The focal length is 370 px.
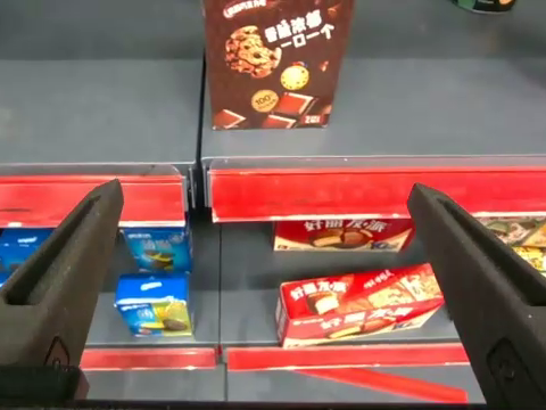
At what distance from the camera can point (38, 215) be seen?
0.267 metres

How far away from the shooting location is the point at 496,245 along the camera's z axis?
0.095 m

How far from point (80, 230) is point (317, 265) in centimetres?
64.4

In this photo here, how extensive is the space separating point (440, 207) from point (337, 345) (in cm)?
56.3

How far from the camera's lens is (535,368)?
7.4cm

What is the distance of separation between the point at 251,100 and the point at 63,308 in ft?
0.744

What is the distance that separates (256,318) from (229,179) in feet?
1.369

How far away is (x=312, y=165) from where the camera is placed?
289 millimetres

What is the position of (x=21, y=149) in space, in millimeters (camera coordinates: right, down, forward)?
(-190, -42, 265)

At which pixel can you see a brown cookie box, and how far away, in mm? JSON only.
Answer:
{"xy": [272, 57], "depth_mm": 254}

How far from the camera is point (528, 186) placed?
0.307m

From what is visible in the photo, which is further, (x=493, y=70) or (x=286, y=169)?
(x=493, y=70)

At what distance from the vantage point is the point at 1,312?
2.69 inches

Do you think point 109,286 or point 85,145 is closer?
point 85,145

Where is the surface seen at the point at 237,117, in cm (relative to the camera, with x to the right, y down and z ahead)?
(-2.8, -6.8, 28.9)

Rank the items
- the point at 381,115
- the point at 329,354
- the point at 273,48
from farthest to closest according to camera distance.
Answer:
1. the point at 329,354
2. the point at 381,115
3. the point at 273,48

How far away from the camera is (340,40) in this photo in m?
0.256

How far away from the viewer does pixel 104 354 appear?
1.902 feet
